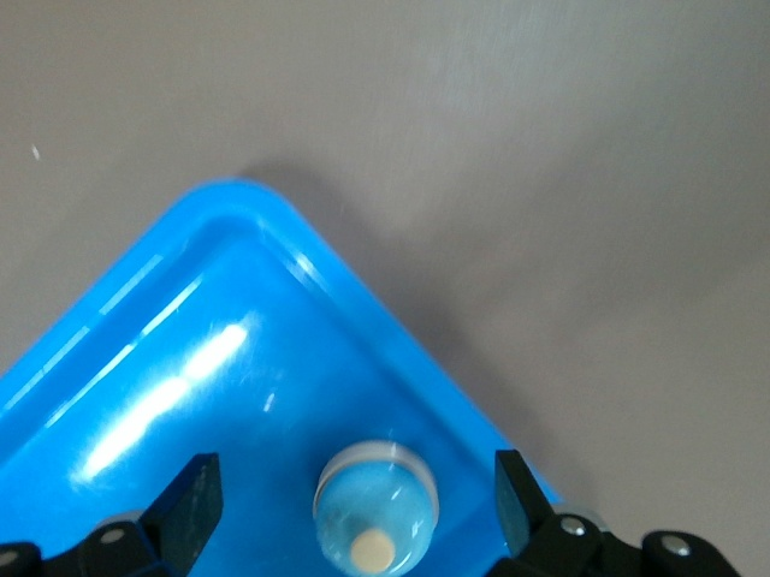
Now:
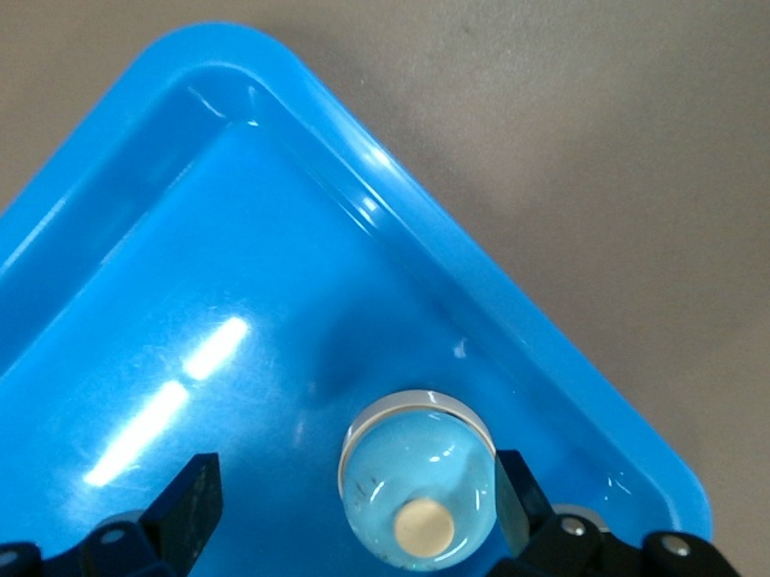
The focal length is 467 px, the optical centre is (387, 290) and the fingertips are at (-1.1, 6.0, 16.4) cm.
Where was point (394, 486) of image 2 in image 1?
[353, 519]
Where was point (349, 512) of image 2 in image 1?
[320, 534]
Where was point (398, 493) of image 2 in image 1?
[356, 525]
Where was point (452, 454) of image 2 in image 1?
[398, 498]
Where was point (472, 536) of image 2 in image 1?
[408, 559]
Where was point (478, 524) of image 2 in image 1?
[414, 550]
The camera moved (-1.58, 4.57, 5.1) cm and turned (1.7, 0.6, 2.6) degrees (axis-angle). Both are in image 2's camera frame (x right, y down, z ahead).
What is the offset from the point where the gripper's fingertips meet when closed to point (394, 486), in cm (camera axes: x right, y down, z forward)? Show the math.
Same point in image 1: (353, 519)
Lens distortion: small
Corrected for the turn = (353, 519) rotated by (-1.7, -0.6, -2.6) degrees = (358, 538)
Shift in y = 538 - 486 = 52 px
Pixels from centre = 538 - 290 = 248 px
Depth = (focal length × move down - pixels from centre × move ahead) / shift = (467 × 4.57 - 248 × 5.1) / 52 = (2134.19 - 1264.8) / 52 = 869.39 / 52 = 16.7 cm
Right of the camera = (x - centre x) × depth / focal length = (394 - 387) × 16.7 / 467 = 0.3 cm
Down from the camera = (y - centre y) × depth / focal length = (486 - 290) × 16.7 / 467 = 7.0 cm
Offset = (right, down, depth) - fingertips = (0.3, 7.0, 16.7) - (-1.1, 6.0, 16.4) = (1.4, 1.0, 0.3) cm
Is that point where the fingertips would close? maybe
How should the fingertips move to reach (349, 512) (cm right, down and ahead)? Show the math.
Same point in image 1: (320, 534)
Lens distortion: small
Corrected for the turn = (320, 534) rotated by (-1.7, -0.6, -2.6) degrees = (326, 555)
Shift in y = 555 - 512 = 43 px
Pixels from centre = 555 - 290 = 265 px
Depth = (focal length × move down - pixels from centre × move ahead) / shift = (467 × 4.57 - 265 × 5.1) / 43 = (2134.19 - 1351.5) / 43 = 782.69 / 43 = 18.2 cm
Right of the camera = (x - centre x) × depth / focal length = (349 - 387) × 18.2 / 467 = -1.5 cm
Down from the camera = (y - centre y) × depth / focal length = (512 - 290) × 18.2 / 467 = 8.7 cm
Offset = (right, down, depth) - fingertips = (-1.5, 8.7, 18.2) - (-1.1, 6.0, 16.4) = (-0.4, 2.7, 1.8) cm
Is that point where the fingertips would close? no
